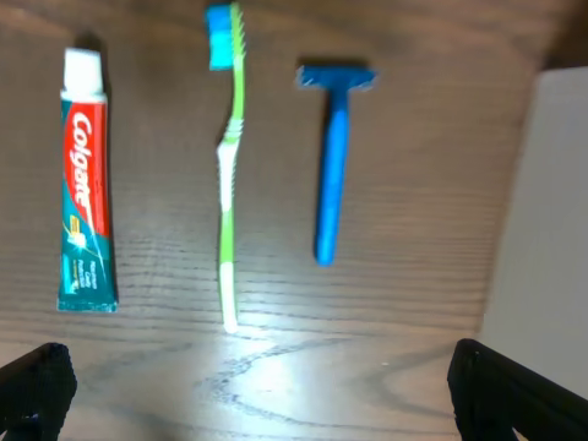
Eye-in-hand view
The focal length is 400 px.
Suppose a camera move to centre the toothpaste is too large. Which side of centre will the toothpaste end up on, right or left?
right
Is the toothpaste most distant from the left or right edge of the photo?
right
